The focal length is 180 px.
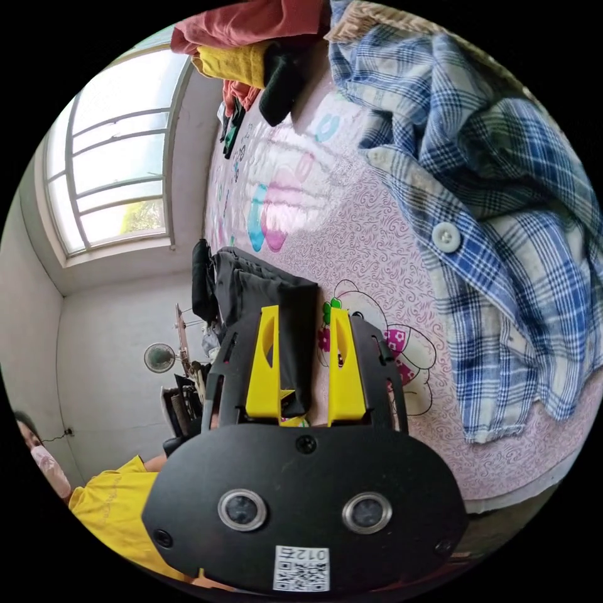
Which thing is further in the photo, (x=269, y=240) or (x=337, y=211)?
(x=269, y=240)

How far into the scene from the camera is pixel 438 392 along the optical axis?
0.084 metres

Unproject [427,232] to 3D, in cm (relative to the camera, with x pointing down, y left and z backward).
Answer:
(-3.4, -5.7, -6.4)

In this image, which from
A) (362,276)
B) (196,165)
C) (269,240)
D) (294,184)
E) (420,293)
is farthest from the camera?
(196,165)

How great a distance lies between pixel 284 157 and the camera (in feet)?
0.649

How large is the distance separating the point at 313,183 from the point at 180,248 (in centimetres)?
235.0

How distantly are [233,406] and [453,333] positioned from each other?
0.109 meters

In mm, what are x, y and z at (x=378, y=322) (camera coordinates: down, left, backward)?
(12, -57, -126)

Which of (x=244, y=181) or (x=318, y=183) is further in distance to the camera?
(x=244, y=181)

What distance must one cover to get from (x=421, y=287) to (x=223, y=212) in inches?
28.27

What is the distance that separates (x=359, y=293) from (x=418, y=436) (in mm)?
125

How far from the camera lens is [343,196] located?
13.4cm

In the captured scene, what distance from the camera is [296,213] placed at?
0.645 ft

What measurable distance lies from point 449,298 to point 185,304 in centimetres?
239.0

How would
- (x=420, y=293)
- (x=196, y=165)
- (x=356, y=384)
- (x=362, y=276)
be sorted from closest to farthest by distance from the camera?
(x=356, y=384)
(x=420, y=293)
(x=362, y=276)
(x=196, y=165)

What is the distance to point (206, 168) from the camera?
4.310 ft

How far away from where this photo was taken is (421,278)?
0.094 meters

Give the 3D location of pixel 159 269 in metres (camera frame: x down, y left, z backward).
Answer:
(-0.489, 1.881, -1.831)

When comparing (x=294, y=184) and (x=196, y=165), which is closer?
(x=294, y=184)

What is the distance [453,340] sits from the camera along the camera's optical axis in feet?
0.232

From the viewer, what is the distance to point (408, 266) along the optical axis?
101mm

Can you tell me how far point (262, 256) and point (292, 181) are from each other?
0.143 meters

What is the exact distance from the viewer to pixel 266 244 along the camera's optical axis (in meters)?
0.281
